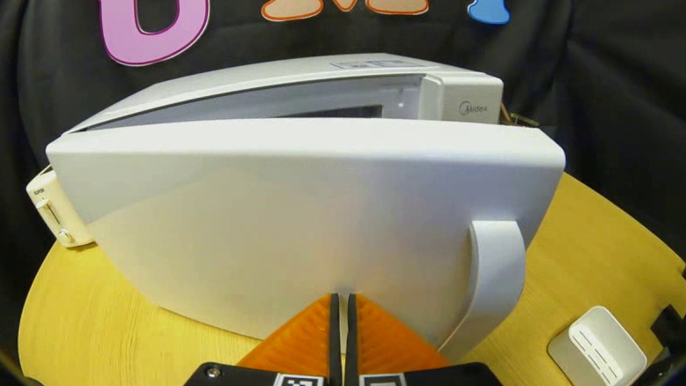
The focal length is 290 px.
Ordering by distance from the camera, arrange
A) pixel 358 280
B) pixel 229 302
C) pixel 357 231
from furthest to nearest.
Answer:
pixel 229 302
pixel 358 280
pixel 357 231

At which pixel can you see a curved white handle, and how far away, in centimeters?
(497, 280), 10.0 centimeters

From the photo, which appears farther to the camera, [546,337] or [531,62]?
[531,62]

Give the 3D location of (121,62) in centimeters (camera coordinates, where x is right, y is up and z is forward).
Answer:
(-46.9, 30.5, 39.2)

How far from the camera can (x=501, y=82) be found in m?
0.21

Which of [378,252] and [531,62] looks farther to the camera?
[531,62]

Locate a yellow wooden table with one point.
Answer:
[104, 333]

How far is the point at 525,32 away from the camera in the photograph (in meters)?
0.53

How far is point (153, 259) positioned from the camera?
0.17m

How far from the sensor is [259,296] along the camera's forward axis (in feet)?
0.56

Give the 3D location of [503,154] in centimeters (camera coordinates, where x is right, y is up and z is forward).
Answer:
(6.0, 1.6, 9.2)

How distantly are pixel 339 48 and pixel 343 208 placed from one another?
516 mm

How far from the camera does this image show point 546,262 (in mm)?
306

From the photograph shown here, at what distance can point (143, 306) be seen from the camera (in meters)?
0.27

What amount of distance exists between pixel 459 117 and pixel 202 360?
363 mm

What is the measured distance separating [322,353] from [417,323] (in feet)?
0.33

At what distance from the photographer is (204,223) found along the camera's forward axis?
0.422 ft

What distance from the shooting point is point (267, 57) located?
1.579 ft

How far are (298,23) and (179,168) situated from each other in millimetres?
494

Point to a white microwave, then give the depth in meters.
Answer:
(343, 95), 0.210 meters
